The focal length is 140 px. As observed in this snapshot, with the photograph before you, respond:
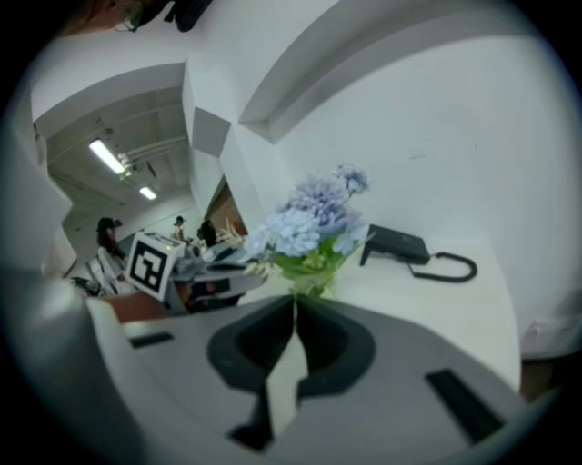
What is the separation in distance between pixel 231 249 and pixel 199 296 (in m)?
1.06

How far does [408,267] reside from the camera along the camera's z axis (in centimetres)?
31.3

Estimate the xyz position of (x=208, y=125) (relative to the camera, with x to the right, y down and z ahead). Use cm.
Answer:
(-44.8, -54.3, 55.1)

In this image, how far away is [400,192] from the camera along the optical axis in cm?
35.8

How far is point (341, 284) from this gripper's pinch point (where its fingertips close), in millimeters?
320

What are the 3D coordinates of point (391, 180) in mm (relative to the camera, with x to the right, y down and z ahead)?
(305, -152, 364)

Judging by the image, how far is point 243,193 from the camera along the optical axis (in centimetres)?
74.9

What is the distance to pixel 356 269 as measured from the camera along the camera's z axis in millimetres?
408

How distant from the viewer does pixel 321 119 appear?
0.43 metres

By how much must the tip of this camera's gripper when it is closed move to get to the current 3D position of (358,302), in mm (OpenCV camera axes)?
(163, 126, 183)

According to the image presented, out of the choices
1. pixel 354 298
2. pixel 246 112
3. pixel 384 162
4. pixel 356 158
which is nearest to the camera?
pixel 354 298

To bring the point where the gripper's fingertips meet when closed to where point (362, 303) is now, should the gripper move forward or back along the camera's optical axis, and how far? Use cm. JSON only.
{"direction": "forward", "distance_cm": 17.6}

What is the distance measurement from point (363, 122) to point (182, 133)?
351.1 centimetres

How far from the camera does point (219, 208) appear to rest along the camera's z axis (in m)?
2.35

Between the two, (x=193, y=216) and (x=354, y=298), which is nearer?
(x=354, y=298)

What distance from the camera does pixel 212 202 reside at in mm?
2213

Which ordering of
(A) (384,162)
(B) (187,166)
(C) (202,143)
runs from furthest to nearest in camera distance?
(B) (187,166), (C) (202,143), (A) (384,162)

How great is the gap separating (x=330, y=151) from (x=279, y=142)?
30.4cm

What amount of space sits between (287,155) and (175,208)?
5.75m

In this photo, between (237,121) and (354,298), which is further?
(237,121)

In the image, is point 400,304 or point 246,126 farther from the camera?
point 246,126

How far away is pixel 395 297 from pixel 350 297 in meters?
0.11

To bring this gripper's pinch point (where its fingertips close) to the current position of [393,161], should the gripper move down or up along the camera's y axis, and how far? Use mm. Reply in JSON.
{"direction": "up", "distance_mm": 257}

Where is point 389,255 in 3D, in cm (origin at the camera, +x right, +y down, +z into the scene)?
(31.4, 8.8, 39.4)

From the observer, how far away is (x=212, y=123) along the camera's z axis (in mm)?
533

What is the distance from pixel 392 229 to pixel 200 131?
3.442 ft

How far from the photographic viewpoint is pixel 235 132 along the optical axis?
1.792 ft
